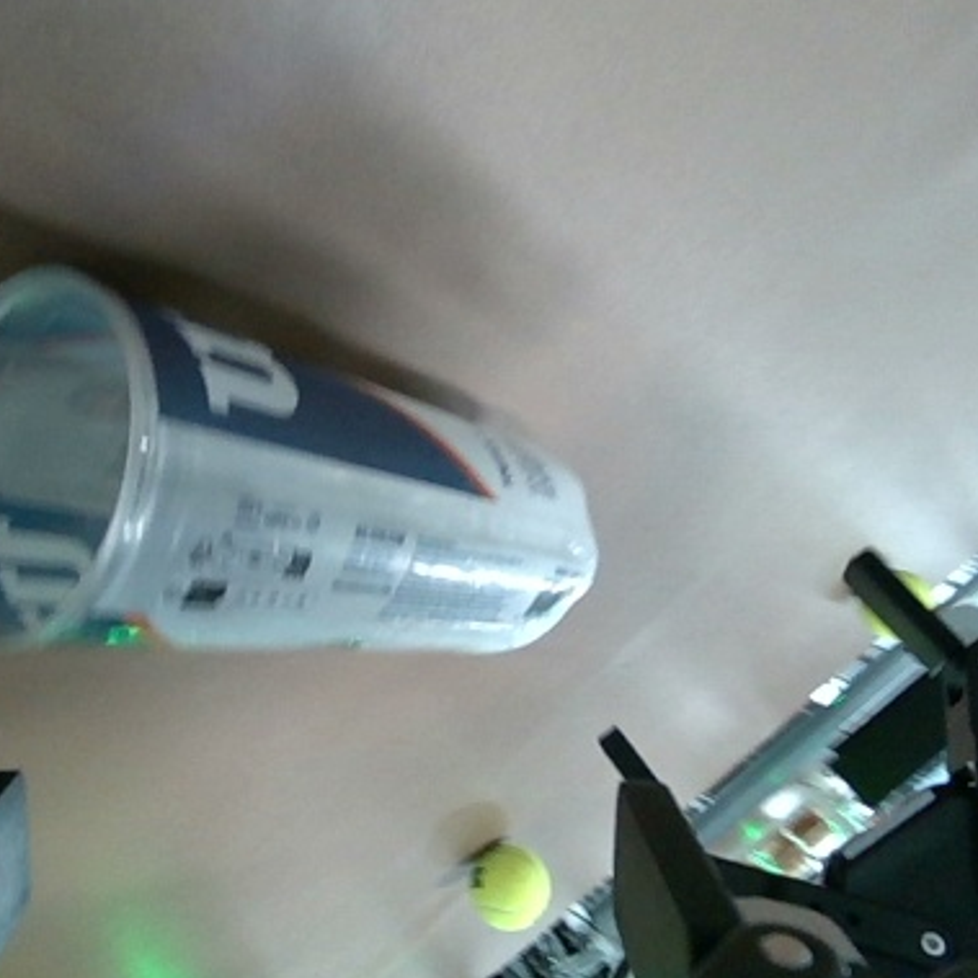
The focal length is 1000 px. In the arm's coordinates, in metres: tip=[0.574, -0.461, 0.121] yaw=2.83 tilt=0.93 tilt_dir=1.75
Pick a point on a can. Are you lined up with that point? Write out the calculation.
Can: at (127, 473)
Going straight down, the gripper lands at: (177, 596)
Error right in the image ≈ 0.000 m
Error up in the image ≈ 0.028 m
Image right, in the arm's axes = (cos(yaw), sin(yaw)) = (cos(2.83), sin(2.83)) = (-0.952, 0.307)
Image up, in the arm's axes = (-sin(yaw), cos(yaw)) = (-0.307, -0.952)
Move = error right × image right + error up × image up = 0.000 × (-0.952, 0.307) + 0.028 × (-0.307, -0.952) = (-0.009, -0.027) m
New position = tip + move = (0.574, -0.461) + (-0.009, -0.027) = (0.565, -0.488) m
Distance to move = √((-0.009)² + (-0.027)²) = 0.028 m
Lined up (within 0.02 m)? 0.028 ≥ 0.02, so no
